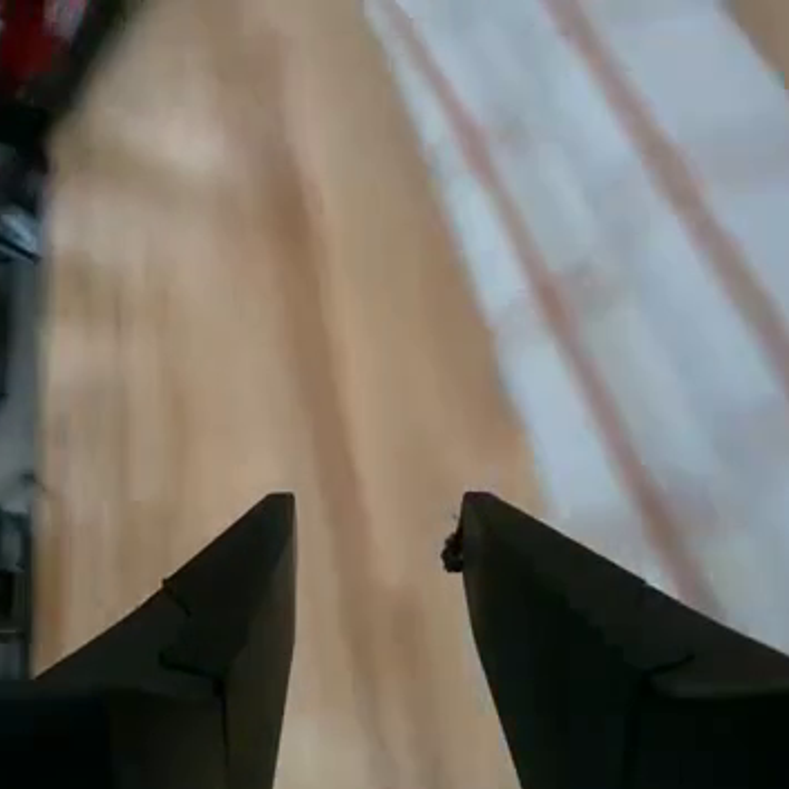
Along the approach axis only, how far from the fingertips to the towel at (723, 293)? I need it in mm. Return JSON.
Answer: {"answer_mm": 90}
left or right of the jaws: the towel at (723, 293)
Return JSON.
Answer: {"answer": "right"}
